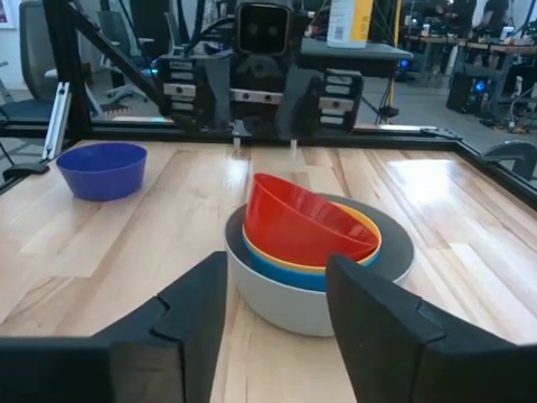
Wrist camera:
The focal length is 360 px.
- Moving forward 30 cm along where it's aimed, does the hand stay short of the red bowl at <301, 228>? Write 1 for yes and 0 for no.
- 0
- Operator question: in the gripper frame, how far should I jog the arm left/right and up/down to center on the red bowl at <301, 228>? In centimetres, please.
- Right 2.4 cm, then down 4.6 cm.
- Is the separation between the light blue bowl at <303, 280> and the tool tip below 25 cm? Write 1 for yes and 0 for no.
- 1
